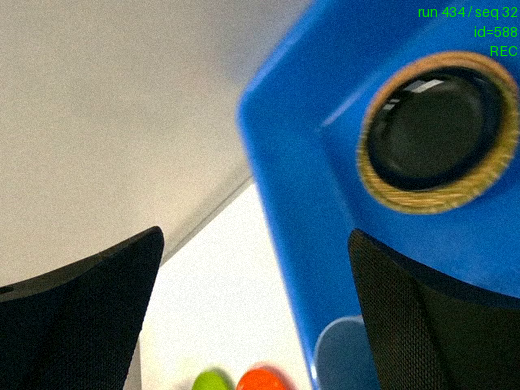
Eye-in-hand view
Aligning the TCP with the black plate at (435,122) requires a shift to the right.
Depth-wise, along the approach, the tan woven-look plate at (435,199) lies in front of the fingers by 13.2 centimeters.
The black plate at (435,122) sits 35.8 centimeters from the camera.
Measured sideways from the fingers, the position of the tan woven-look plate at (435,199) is 18.4 centimeters to the right.
